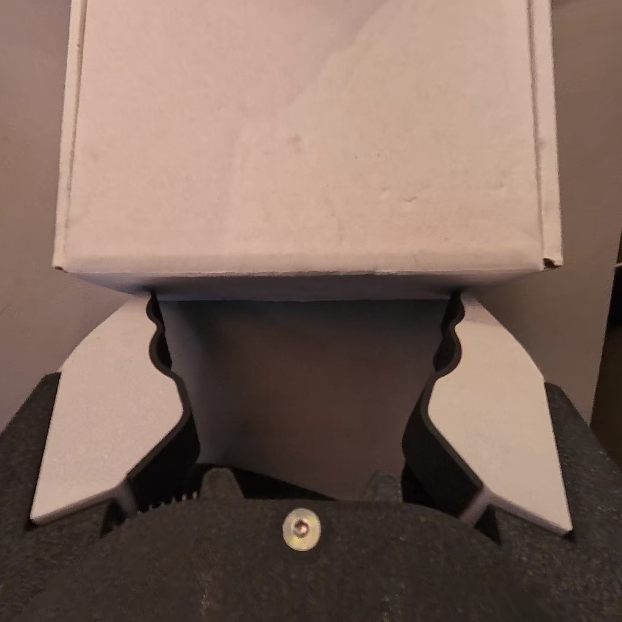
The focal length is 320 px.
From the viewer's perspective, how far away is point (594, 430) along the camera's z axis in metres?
0.188

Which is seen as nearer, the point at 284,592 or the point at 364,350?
the point at 284,592

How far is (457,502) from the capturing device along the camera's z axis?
6.4 cm

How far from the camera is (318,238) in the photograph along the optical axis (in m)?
0.097

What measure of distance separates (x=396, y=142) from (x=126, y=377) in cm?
10.2

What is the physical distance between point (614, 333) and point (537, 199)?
0.145m

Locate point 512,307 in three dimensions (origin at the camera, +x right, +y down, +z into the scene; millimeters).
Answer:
(91, -2, 146)

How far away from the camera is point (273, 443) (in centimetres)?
14.4

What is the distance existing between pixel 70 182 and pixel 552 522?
0.148 m

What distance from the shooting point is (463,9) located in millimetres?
100

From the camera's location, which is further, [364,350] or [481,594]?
[364,350]

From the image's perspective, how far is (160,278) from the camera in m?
0.101

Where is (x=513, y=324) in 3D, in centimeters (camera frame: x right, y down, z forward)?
(9.1, 0.6, 14.5)

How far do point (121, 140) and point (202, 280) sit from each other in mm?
52

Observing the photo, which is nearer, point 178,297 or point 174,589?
point 174,589

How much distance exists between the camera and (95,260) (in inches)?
3.86

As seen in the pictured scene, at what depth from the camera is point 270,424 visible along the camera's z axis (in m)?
0.144

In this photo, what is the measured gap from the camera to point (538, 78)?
9.7 cm

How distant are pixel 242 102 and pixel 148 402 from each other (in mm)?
93

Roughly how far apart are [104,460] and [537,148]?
138mm

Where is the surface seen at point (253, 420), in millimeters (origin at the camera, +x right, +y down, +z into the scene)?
(-26, 49, 145)
